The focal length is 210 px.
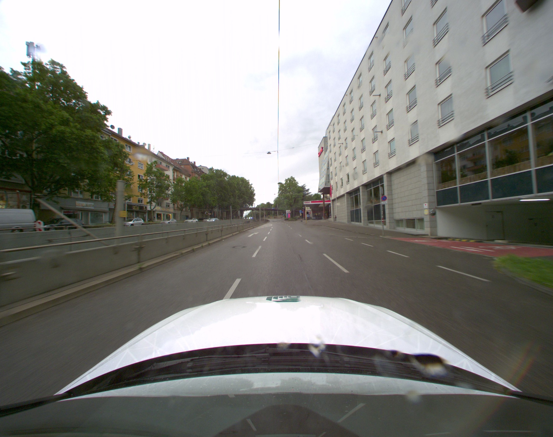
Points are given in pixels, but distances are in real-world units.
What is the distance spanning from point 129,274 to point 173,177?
218 ft

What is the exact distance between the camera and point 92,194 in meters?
31.6

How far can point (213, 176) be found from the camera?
235 feet

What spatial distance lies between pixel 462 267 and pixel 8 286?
33.8ft

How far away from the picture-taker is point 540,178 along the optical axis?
9.28 m

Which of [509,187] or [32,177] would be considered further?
[32,177]

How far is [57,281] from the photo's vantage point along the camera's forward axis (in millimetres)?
4287

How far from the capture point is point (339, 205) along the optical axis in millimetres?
39198

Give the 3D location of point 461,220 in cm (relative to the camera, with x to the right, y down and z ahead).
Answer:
(1350, 20, 1543)

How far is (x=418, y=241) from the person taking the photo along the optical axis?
11.9 m

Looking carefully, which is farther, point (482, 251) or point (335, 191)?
point (335, 191)

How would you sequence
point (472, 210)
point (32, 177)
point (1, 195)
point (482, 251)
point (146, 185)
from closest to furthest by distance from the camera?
1. point (482, 251)
2. point (472, 210)
3. point (32, 177)
4. point (1, 195)
5. point (146, 185)

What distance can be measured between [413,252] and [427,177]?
32.2 feet

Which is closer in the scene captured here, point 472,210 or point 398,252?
point 398,252

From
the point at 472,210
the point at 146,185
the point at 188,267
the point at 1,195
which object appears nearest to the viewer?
the point at 188,267

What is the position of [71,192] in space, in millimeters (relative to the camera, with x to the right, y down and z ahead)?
(-33803, -3976, 33477)

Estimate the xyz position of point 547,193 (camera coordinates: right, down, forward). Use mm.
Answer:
(11678, -1039, 9044)

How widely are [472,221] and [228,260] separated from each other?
1810 centimetres

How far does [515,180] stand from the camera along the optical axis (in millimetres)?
10210

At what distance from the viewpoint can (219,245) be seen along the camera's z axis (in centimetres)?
1219

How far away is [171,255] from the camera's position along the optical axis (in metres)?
8.19

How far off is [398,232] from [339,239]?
6040 millimetres

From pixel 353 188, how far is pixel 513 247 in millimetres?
22731
